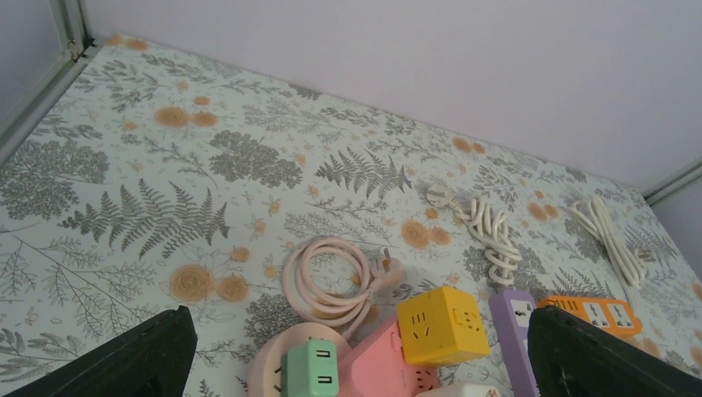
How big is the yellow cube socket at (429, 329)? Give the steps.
Actual span ≈ 8.0 cm
Edge pixels: (400, 337), (479, 317)
Apparent span = √((479 − 400)² + (337 − 317)²) = 81 px
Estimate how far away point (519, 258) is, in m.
0.50
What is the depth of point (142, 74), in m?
0.50
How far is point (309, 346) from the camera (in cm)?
26.8
